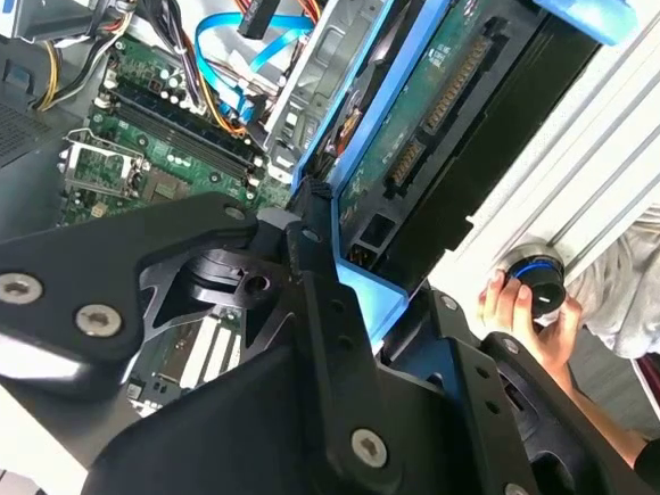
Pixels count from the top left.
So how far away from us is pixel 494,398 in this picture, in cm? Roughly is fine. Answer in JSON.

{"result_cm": 9}

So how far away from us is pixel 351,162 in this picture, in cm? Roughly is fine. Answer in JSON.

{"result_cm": 14}

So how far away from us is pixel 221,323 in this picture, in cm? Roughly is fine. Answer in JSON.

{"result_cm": 54}

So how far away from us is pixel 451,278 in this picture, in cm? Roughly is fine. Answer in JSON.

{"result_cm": 52}

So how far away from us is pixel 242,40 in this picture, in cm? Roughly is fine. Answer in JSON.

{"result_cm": 40}

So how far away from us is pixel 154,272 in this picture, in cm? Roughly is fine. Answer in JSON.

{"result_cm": 8}

